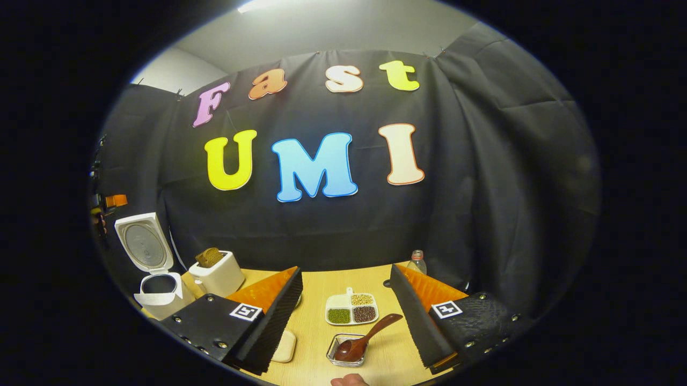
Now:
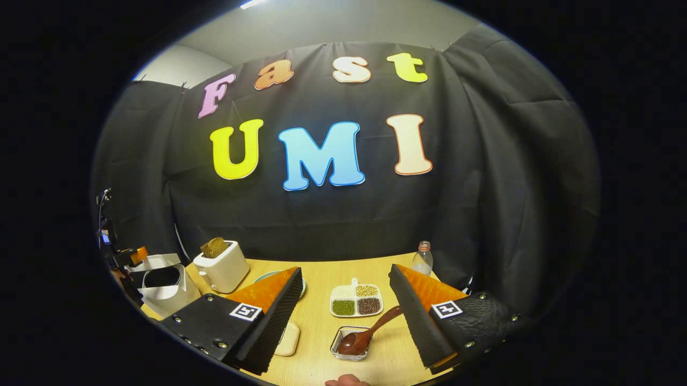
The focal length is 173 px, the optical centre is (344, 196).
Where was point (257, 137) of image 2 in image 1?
[251, 148]
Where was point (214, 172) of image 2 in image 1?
[208, 183]
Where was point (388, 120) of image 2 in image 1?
[380, 130]
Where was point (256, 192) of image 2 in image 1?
[250, 203]
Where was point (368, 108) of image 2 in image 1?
[361, 118]
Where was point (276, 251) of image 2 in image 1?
[271, 261]
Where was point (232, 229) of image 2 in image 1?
[227, 239]
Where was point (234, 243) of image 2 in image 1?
[229, 253]
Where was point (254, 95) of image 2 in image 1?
[248, 104]
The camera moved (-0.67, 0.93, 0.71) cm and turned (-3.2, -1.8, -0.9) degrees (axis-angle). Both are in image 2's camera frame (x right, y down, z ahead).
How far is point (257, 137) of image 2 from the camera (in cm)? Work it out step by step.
Match in image 1: (251, 148)
Lens distortion: too large to triangulate
Depth ≈ 68.5 cm
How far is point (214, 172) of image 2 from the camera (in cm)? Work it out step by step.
Match in image 1: (208, 183)
Lens distortion: too large to triangulate
Depth ≈ 68.5 cm
